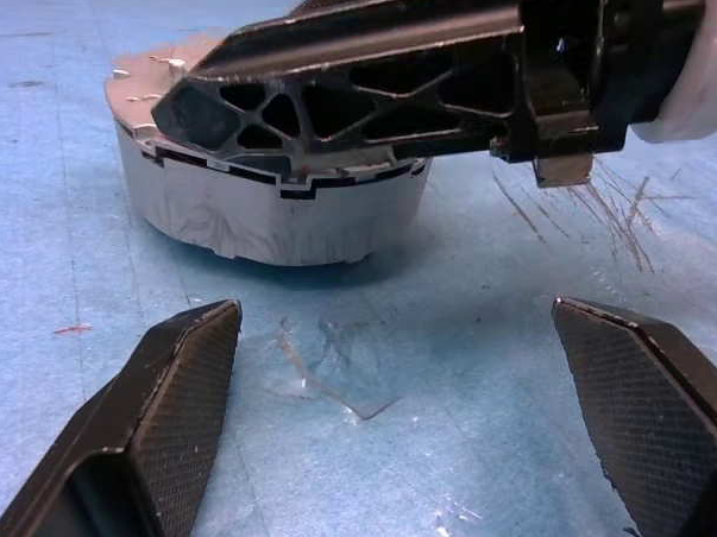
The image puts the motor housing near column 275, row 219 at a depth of 120 mm.
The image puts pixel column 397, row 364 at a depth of 118 mm.
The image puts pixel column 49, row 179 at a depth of 152 mm.
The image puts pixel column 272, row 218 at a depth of 120 mm.
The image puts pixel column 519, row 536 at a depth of 89 mm.
